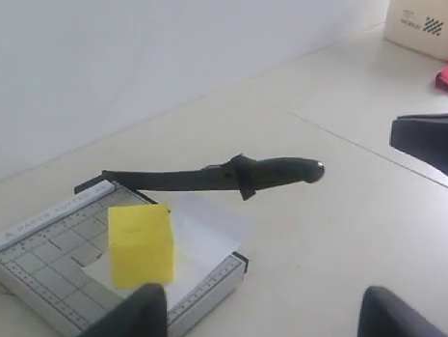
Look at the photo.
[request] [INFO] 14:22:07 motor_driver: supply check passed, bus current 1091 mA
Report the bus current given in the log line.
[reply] The bus current is 1091 mA.
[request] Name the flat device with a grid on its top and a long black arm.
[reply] A paper cutter
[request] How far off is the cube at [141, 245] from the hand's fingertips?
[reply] 35.4 centimetres.
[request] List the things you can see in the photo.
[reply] There is a paper cutter with a black arm, a yellow cube, a sheet of white paper, part of a white box and part of a red object on a pale surface.
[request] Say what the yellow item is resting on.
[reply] White paper on the cutter
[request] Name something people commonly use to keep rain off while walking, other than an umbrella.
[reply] A raincoat
